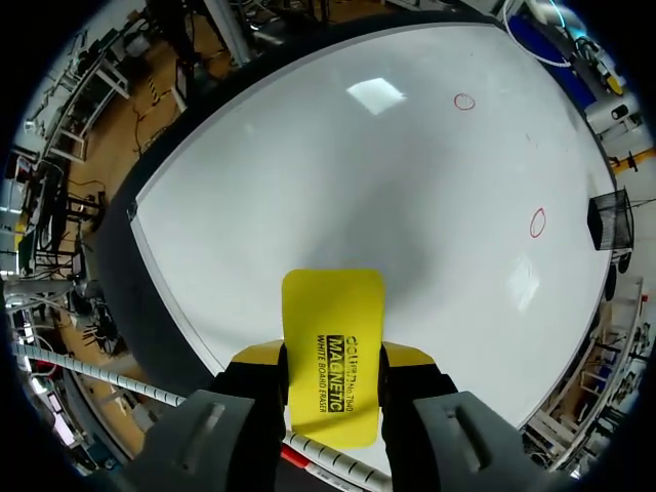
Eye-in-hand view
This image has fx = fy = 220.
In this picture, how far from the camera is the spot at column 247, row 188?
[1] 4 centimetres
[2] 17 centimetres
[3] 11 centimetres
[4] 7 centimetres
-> [2] 17 centimetres
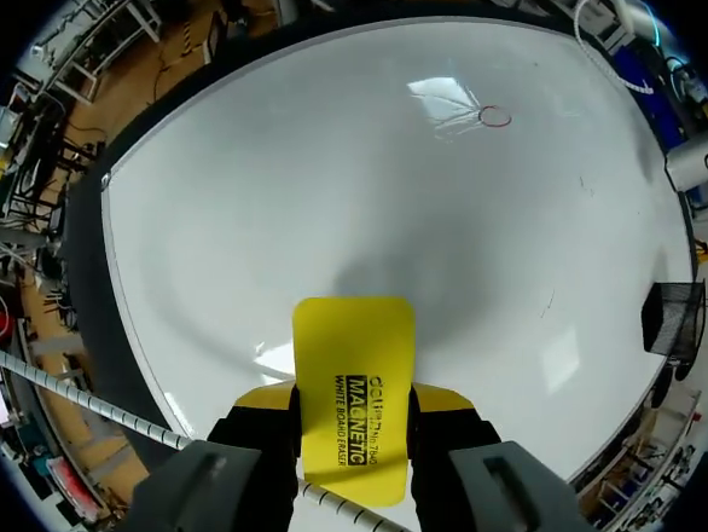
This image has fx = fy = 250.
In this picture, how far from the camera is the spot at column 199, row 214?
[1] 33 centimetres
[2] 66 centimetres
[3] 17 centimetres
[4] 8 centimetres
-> [3] 17 centimetres
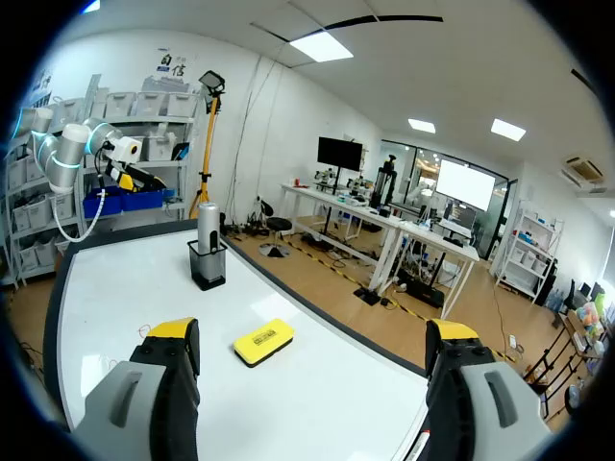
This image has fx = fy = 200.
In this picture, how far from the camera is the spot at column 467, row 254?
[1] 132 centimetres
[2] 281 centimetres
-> [1] 132 centimetres
